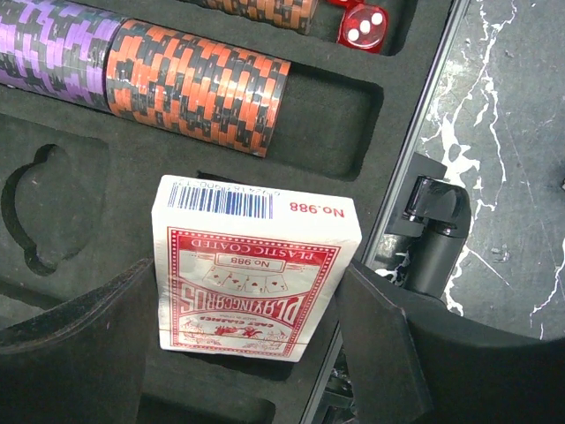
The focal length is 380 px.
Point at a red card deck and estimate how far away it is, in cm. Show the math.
Location: (254, 265)
Edge pixels: (155, 261), (339, 281)
Span in the image = √((339 − 155)² + (281 − 261)²) = 185 px
Physical span ≈ 6.4 cm
Depth = focal length × physical span ÷ span in the image = 380 × 6.4 ÷ 185 = 13.1 cm
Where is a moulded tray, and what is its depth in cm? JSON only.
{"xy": [100, 190], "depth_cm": 18.6}
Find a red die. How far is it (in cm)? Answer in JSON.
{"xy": [363, 25], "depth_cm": 15.2}
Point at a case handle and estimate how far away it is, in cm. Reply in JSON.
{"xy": [433, 230], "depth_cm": 19.4}
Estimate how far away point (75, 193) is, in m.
0.20
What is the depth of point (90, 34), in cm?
14.3
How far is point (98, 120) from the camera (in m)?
0.17
